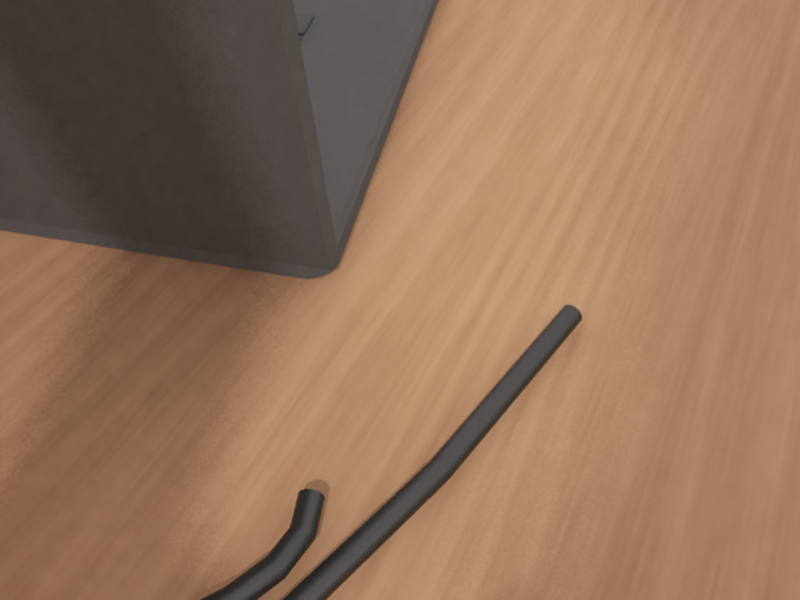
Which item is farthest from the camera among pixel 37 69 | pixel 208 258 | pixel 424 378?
pixel 208 258

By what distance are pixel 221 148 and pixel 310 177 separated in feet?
0.073

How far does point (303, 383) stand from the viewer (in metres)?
0.215

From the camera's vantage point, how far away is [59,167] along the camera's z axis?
0.216 meters

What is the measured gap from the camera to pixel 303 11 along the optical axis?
1.103ft

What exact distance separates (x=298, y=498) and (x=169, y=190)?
0.293 ft

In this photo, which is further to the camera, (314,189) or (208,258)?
(208,258)

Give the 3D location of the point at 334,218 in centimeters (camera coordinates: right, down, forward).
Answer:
(-2.0, -2.5, 24.4)

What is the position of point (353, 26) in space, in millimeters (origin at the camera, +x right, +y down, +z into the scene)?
(-19, -112, 328)

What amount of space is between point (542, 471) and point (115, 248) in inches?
5.69

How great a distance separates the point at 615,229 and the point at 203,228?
130mm

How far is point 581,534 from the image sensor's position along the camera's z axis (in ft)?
0.608

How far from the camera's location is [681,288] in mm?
242

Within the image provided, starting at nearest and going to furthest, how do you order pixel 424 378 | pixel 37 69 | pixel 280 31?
pixel 280 31 < pixel 37 69 < pixel 424 378

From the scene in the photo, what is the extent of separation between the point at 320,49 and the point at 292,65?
6.12 inches

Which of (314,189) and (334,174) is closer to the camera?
(314,189)

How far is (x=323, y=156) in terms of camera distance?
0.265 metres

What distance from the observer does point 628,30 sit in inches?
13.97

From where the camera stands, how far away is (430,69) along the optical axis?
1.078 ft

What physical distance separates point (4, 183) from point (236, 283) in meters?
0.071

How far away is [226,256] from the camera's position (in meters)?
0.239

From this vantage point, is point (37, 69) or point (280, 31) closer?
point (280, 31)

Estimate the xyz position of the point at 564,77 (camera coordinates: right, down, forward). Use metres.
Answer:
(0.067, -0.090, 0.326)
